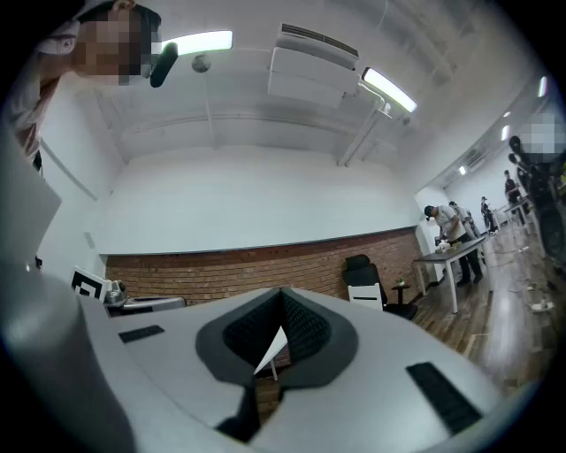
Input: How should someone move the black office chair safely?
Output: Hold it firmly by the backrest and roll or slide it slowly, keeping clear of nearby furniture.
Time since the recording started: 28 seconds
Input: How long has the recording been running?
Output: The recording has been running for 28 seconds.
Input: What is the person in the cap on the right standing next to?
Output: The person in the cap is standing next to a table.
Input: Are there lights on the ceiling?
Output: Yes, there are.
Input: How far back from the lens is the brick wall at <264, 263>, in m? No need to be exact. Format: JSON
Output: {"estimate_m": 1.4}
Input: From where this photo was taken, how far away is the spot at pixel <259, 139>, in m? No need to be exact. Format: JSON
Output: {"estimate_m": 1.9}
